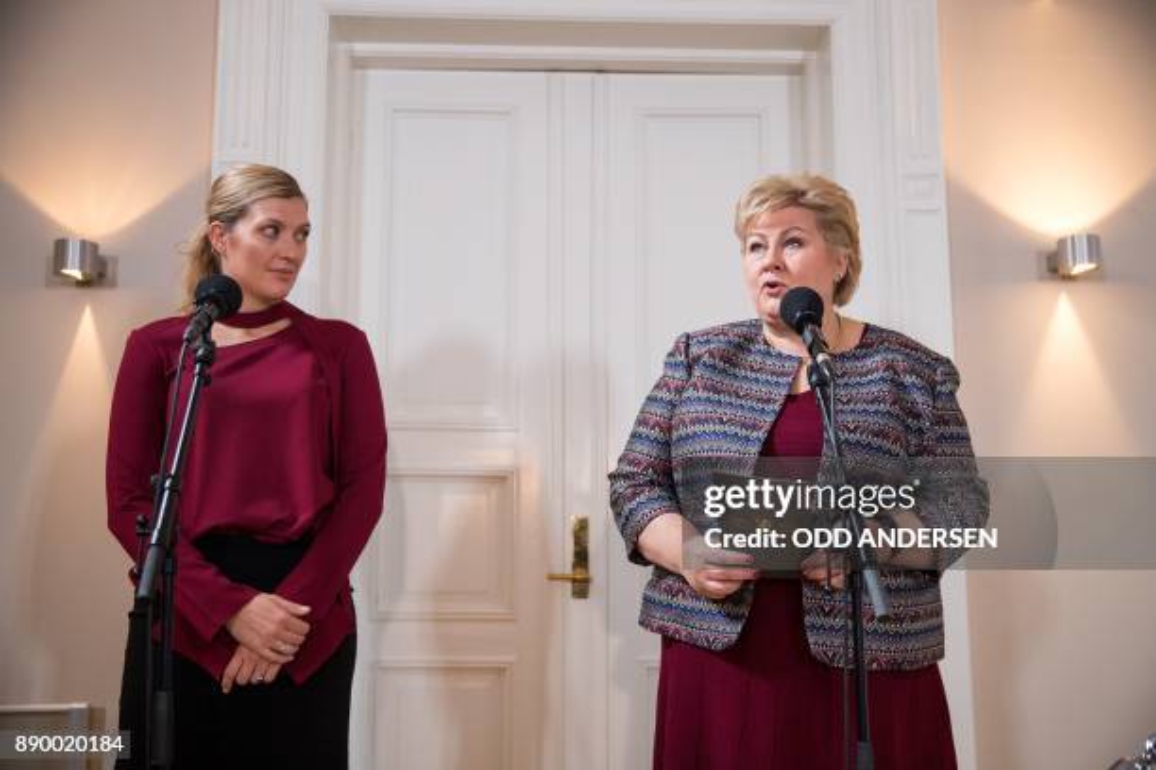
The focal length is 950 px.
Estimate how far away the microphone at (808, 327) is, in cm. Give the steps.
Edges: (784, 293), (825, 379)
True size across the view ≈ 14.5 cm
Apparent size = √((825 - 784)² + (379 - 293)²) = 95 px
Distance = focal length · true size / apparent size = 950 · 14.5 / 95 = 145.0 cm
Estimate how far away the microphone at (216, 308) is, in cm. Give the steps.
Edges: (186, 338), (242, 298)
True size across the view ≈ 11.2 cm
Apparent size = √((242 - 186)² + (338 - 298)²) = 69 px
Distance = focal length · true size / apparent size = 950 · 11.2 / 69 = 154.2 cm
